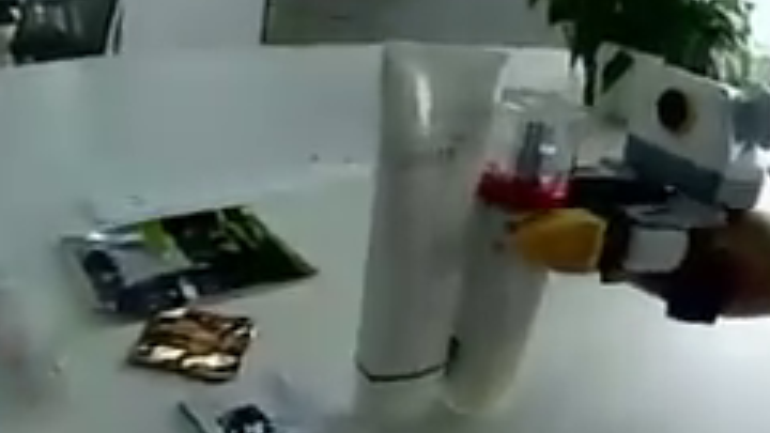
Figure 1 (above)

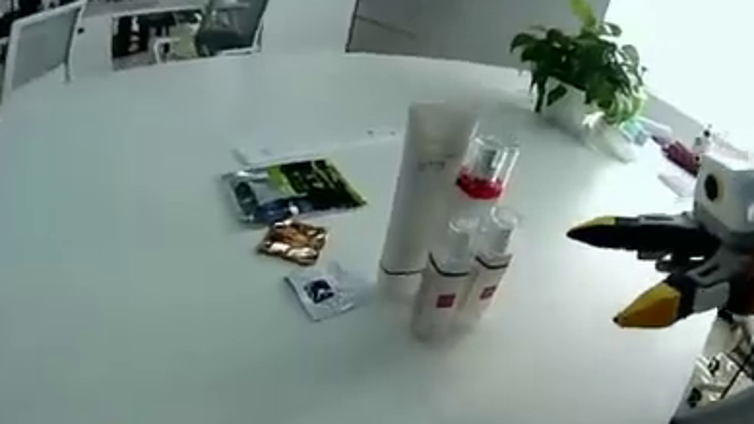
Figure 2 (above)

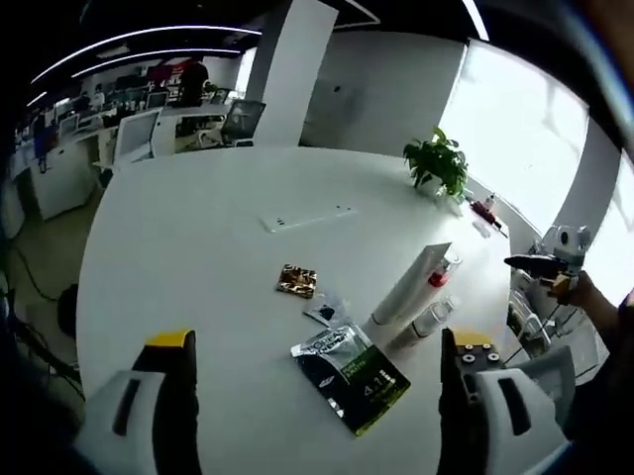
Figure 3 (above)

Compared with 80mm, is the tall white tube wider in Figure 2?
no

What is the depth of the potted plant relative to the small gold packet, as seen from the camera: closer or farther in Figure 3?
farther

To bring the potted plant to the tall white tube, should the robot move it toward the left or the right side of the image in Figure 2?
left

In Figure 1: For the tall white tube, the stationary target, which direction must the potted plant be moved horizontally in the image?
left

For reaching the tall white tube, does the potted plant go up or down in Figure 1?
down

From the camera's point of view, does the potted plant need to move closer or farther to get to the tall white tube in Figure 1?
closer

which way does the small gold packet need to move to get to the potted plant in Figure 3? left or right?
right

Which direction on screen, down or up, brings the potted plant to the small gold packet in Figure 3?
down

